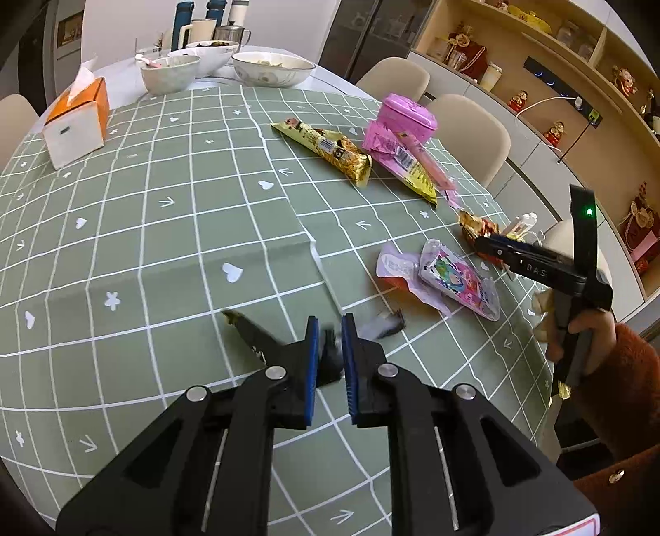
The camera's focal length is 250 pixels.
Which sits in front relative to the camera, the surface at x=158, y=152 or the surface at x=500, y=193? The surface at x=158, y=152, by the look of it.
How much distance separates the camera from the surface at x=371, y=270? Approximately 22.1 cm.
What's the z-distance of the surface at x=140, y=296 from the camera? Around 14.3 cm.
Distance, the surface at x=376, y=231 to the surface at x=206, y=106? It's about 32.4 cm.
Could you work out the distance between the surface at x=140, y=296 and the surface at x=500, y=193? I get 121.5 cm.
